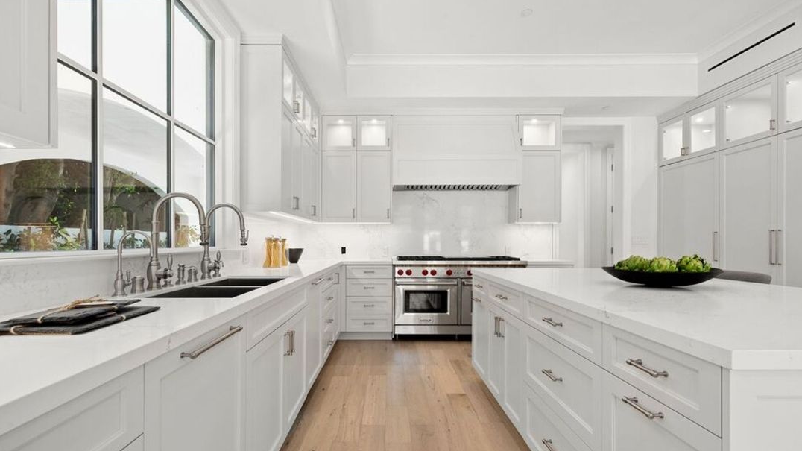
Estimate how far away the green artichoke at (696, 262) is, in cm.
149.0
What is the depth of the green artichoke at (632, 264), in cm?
159.7
